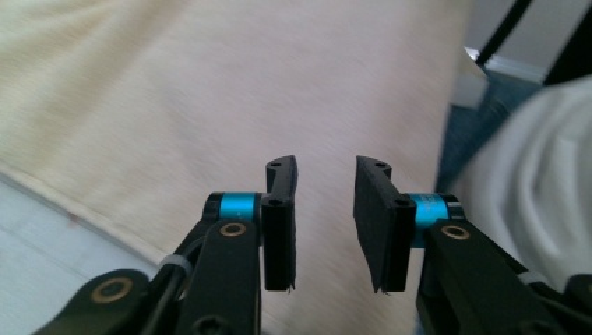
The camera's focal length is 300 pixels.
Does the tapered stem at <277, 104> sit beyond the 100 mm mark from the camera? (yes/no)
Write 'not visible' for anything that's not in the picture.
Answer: not visible
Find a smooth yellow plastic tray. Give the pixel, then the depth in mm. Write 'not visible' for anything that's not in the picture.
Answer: not visible
Find the towel. Give the pixel, then the depth in mm. Write 'not visible' for anything that's not in the picture.
Answer: <231, 90>, 224 mm
Which is at less depth: point <28, 204> or point <133, 24>?
Answer: point <28, 204>
